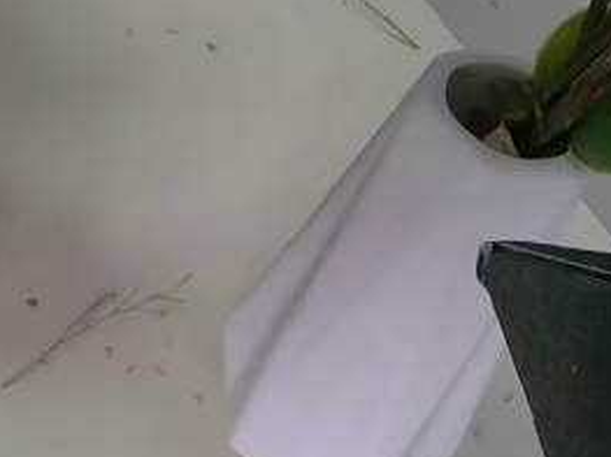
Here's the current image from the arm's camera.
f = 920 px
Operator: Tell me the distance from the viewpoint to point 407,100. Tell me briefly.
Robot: The camera sees point 407,100 at a depth of 22.7 cm.
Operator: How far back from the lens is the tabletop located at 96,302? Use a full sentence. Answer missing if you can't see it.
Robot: The distance from the camera to the tabletop located at 96,302 comes out to 32.3 cm.
